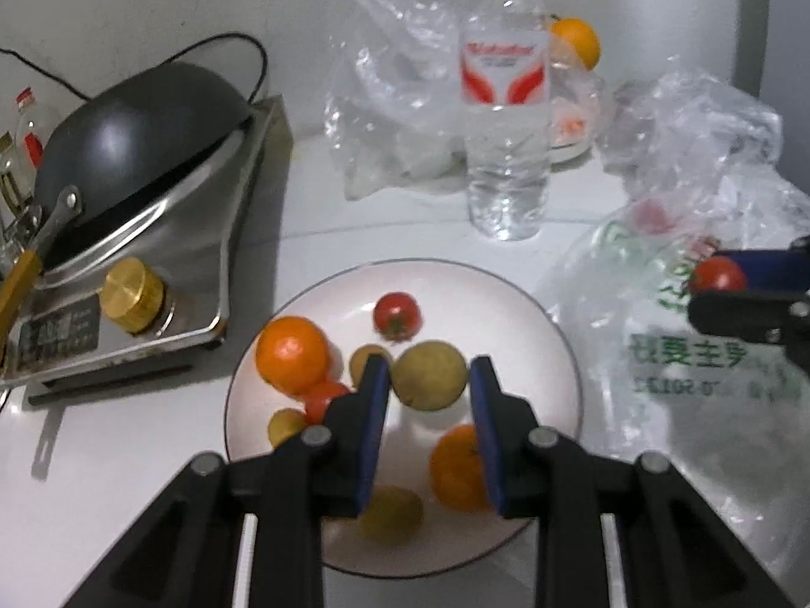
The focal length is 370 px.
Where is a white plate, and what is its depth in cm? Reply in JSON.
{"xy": [550, 344], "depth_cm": 18.0}
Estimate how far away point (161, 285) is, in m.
0.171
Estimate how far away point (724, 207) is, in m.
0.206
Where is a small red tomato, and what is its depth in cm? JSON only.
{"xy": [398, 311], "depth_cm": 20.7}
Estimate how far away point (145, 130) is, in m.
0.243
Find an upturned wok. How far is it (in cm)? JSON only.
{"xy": [144, 125], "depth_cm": 24.2}
